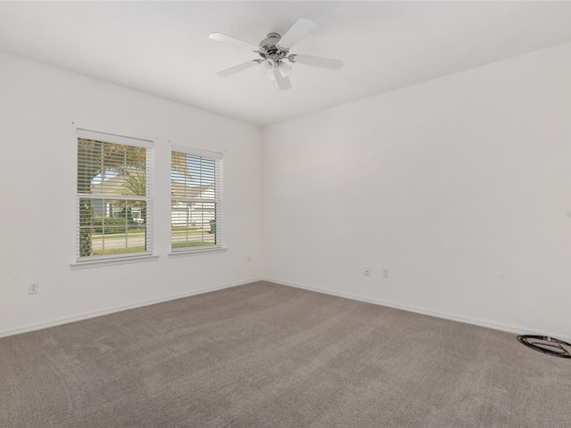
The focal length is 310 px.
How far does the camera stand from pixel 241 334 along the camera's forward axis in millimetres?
3075

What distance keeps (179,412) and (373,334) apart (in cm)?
195

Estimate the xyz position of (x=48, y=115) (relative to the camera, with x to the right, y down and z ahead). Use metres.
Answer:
(-2.51, -1.05, 3.27)

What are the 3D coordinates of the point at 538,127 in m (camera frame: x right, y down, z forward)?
(2.44, -0.84, 3.06)

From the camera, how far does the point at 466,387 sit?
7.06 feet

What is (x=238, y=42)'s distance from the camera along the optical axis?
7.89ft

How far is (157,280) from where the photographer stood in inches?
165

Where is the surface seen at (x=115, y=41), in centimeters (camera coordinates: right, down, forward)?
(-155, -157, 282)

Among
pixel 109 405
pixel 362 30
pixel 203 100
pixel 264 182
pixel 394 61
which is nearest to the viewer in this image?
pixel 109 405

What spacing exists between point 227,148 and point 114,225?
83.5 inches

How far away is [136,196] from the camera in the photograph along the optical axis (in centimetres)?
402

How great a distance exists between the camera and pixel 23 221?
311 centimetres

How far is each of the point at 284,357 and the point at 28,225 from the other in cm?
288

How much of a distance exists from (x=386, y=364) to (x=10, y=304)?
3551mm

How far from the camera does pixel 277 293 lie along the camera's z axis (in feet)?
15.2

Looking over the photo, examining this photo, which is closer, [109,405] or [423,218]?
[109,405]

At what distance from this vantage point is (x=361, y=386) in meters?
2.15

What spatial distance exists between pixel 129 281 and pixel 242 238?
1953 millimetres

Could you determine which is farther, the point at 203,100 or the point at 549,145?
the point at 203,100

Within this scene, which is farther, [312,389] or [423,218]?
[423,218]

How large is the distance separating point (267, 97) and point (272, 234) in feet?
7.61

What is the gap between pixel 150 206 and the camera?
4.17 metres

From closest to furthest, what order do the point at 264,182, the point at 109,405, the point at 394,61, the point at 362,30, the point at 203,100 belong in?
the point at 109,405 → the point at 362,30 → the point at 394,61 → the point at 203,100 → the point at 264,182
